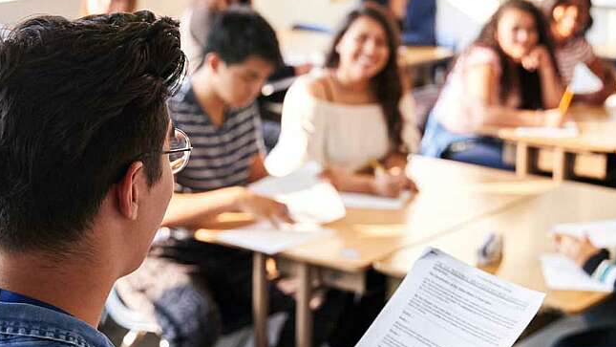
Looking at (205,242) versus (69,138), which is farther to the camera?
(205,242)

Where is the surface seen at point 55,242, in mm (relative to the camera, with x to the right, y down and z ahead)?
(-250, 68, 1207)

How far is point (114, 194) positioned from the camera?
122 centimetres

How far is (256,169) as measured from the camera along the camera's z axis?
4074 millimetres

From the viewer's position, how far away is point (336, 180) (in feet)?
13.5

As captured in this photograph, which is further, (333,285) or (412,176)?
(412,176)

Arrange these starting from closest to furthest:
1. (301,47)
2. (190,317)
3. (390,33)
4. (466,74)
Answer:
(190,317) → (390,33) → (466,74) → (301,47)

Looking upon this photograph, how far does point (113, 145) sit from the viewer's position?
1181 millimetres

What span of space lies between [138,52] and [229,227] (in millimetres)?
2500

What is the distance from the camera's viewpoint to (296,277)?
3.62 meters

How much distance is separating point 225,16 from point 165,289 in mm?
850

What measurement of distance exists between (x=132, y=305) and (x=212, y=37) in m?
0.86

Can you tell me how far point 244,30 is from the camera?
3662 millimetres

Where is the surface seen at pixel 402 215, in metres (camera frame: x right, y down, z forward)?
(0.31, 0.14, 3.91)

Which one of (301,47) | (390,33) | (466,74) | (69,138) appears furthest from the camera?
(301,47)

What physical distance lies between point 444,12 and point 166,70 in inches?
310

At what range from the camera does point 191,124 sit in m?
3.81

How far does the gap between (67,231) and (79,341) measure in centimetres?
11

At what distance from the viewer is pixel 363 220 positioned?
3.83m

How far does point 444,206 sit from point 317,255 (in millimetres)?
673

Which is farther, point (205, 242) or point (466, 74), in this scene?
point (466, 74)

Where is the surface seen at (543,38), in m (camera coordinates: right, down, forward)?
(1.07, -0.61, 5.41)

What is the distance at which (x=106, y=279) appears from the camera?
4.14 ft
